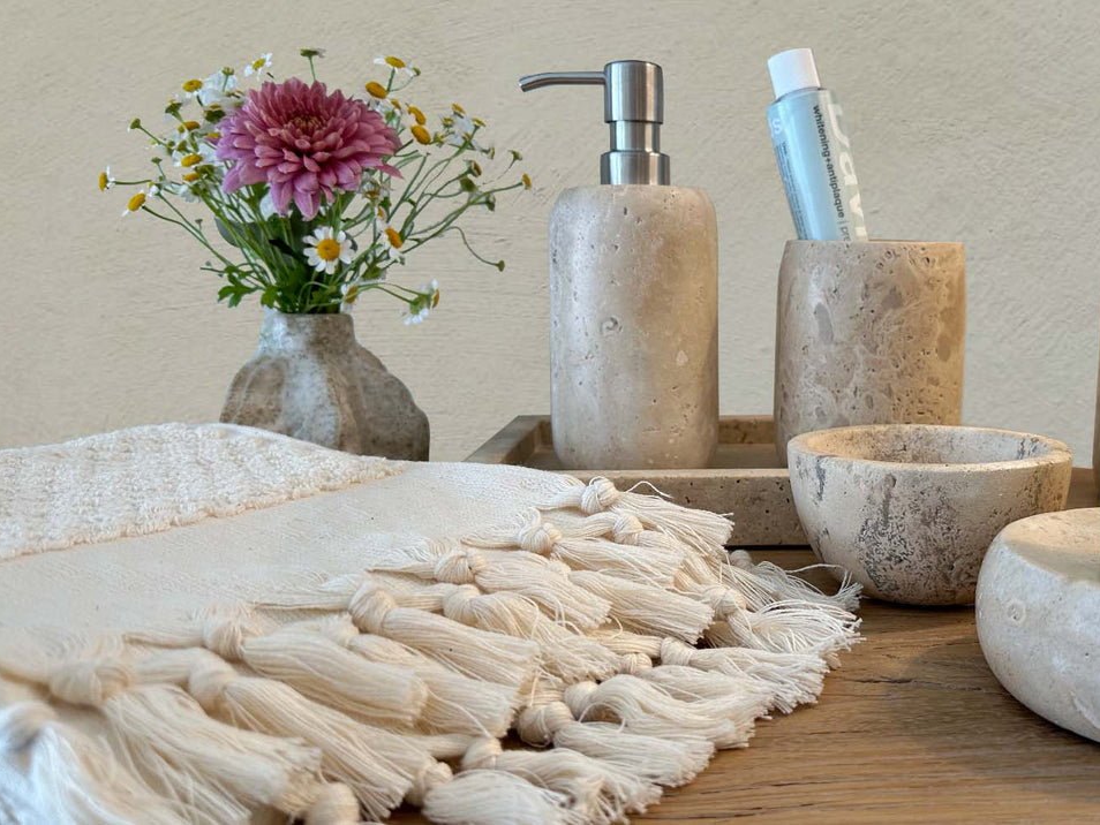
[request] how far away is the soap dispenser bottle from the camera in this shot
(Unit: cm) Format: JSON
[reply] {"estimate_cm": 58}
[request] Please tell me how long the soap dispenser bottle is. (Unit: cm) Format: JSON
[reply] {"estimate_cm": 17}
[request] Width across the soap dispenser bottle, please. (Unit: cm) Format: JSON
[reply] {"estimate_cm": 7}
